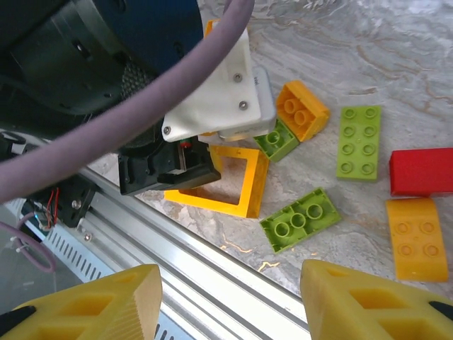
To bring the red frame lego at (420,173) to the small green brick at (277,143), should the robot move it toward the left or the right side of the image?
left
After a forward step of 11 cm, would the gripper's fingertips sit short of the small green brick at (277,143)? Return a boolean.
true
